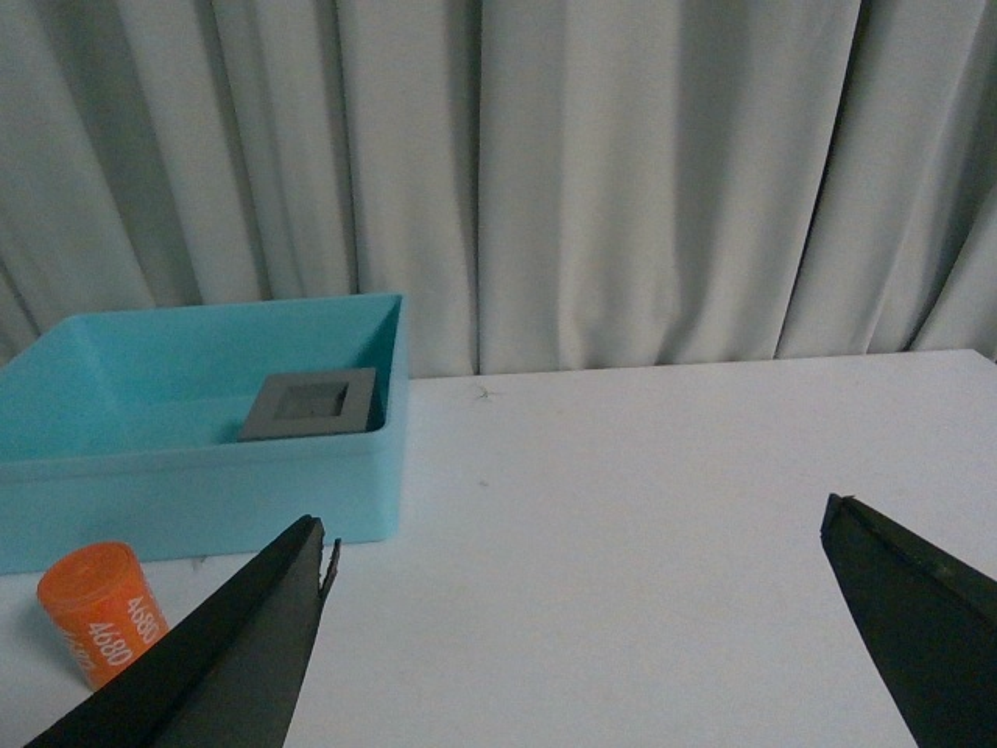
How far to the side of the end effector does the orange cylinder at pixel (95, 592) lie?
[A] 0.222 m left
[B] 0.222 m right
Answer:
A
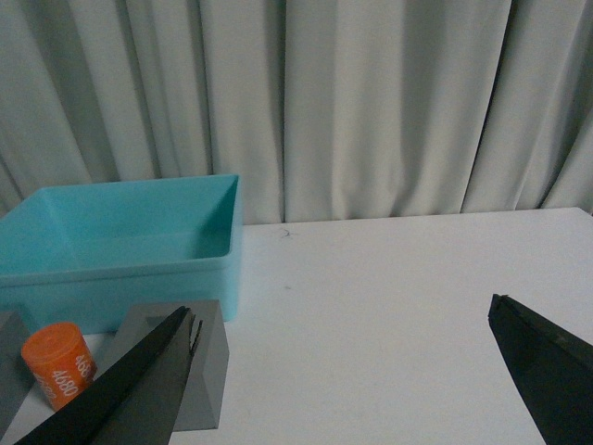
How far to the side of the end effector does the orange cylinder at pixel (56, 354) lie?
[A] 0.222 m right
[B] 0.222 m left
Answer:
B
